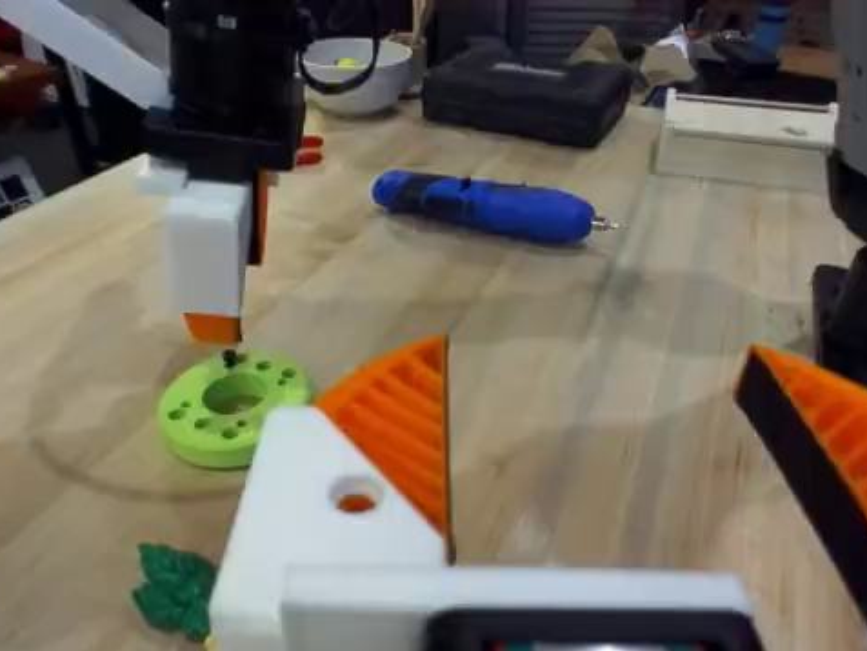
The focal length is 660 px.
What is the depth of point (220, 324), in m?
0.36
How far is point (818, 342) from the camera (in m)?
0.47
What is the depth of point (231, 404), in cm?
41.6
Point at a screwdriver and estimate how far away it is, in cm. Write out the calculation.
Location: (488, 204)
Edge pixels: (370, 189), (615, 226)
Span in the image = √((615 - 370)² + (226 - 189)²) = 248 px
True span ≈ 22.9 cm
Depth = focal length · true span / span in the image = 660 · 22.9 / 248 = 60.9 cm
